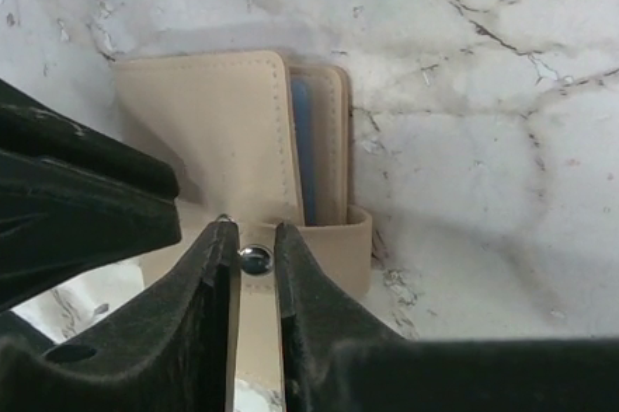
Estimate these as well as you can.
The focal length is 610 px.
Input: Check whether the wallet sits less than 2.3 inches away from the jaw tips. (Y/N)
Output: Y.
